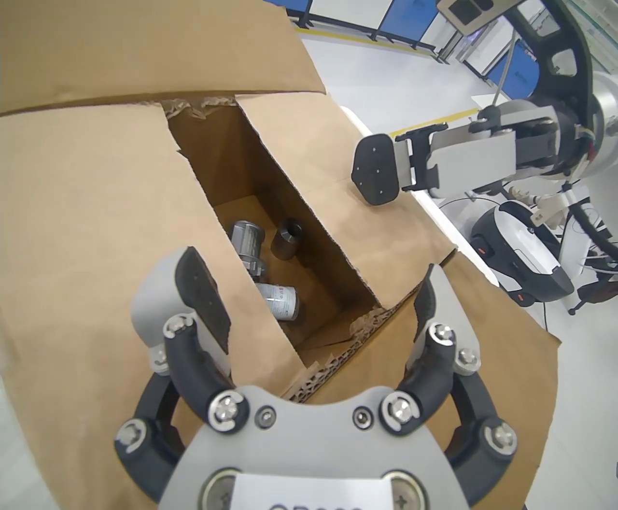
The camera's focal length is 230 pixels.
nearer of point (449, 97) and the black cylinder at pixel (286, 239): The black cylinder at pixel (286, 239).
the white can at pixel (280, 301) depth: 25.2 centimeters.
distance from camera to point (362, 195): 20.9 centimeters.
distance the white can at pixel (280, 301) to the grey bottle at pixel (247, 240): 8.2 centimeters.
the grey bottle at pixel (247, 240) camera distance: 27.2 centimeters.
